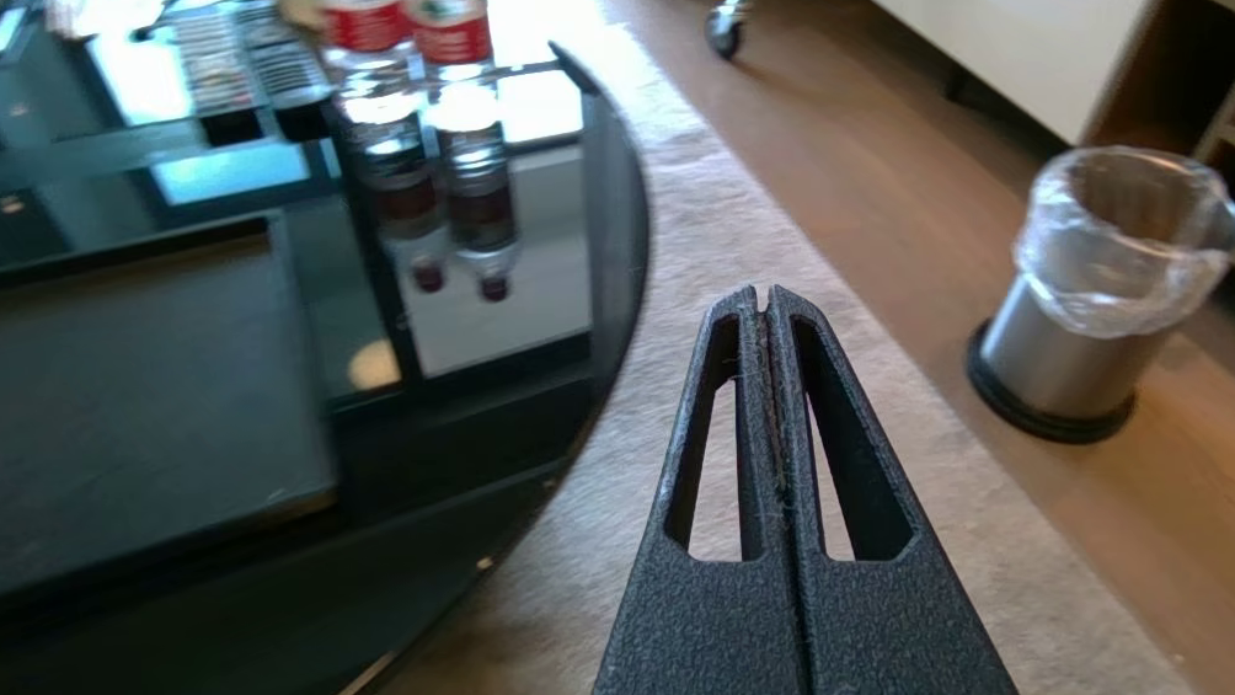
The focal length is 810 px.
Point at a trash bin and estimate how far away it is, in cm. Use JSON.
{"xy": [1067, 322], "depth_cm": 85.6}
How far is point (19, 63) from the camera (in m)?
0.559
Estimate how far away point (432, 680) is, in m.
0.780
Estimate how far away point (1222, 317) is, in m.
1.191
